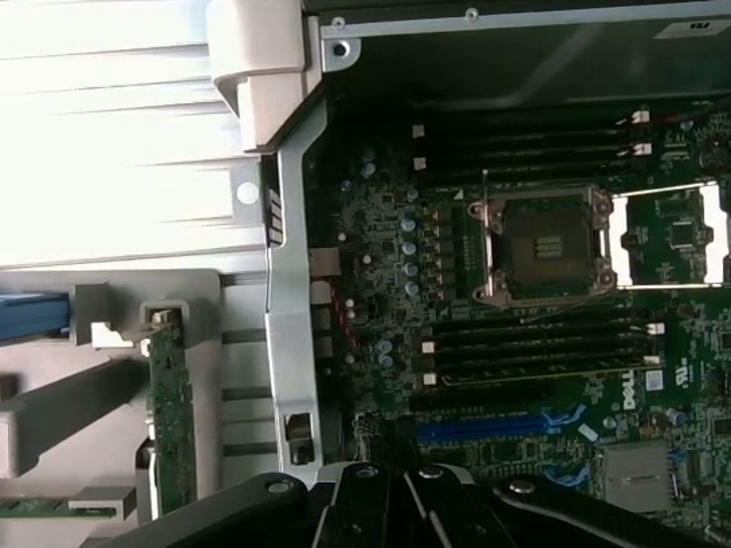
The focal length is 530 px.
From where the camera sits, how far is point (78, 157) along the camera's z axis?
360mm

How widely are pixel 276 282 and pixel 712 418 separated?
12.68 inches

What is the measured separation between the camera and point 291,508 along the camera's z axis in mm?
97

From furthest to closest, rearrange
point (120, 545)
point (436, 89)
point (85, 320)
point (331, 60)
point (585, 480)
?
point (585, 480) → point (85, 320) → point (436, 89) → point (331, 60) → point (120, 545)

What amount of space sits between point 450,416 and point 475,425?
0.02 m

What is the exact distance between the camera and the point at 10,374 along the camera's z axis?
0.36 meters

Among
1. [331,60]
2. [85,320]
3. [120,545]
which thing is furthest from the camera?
[85,320]

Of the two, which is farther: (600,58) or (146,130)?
(146,130)

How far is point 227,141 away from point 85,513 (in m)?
0.26

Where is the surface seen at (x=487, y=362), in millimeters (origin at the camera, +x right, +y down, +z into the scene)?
(79, 58, 344)

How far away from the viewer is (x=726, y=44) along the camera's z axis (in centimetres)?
26.2

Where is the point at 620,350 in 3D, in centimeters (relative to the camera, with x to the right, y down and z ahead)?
(16.7, 5.0, 34.7)

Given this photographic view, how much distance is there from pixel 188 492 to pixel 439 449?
164mm

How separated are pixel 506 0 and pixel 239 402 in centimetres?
29.1

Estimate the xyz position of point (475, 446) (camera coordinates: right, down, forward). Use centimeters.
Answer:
(7.3, 11.5, 35.1)

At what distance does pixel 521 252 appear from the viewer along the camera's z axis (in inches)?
13.65

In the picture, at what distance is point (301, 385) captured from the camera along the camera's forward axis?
0.20 metres

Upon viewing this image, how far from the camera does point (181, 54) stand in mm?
358

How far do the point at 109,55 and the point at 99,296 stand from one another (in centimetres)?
16.6

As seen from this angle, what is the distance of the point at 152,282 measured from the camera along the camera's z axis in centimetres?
35.8

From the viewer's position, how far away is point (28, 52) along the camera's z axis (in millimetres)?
357

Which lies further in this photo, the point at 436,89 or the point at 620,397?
the point at 620,397

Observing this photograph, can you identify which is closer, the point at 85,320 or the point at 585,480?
the point at 85,320
